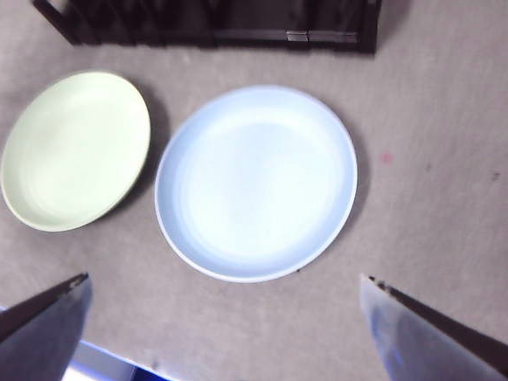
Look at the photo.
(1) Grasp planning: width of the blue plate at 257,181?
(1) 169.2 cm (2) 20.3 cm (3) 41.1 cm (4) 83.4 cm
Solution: 2
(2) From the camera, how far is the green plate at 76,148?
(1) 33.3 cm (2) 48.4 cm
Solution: 2
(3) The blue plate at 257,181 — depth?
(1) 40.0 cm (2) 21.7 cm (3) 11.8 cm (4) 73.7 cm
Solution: 1
